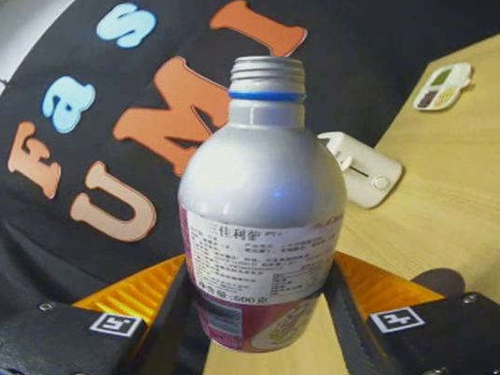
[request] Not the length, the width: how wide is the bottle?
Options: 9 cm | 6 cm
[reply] 6 cm
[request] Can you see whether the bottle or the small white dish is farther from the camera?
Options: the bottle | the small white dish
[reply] the small white dish
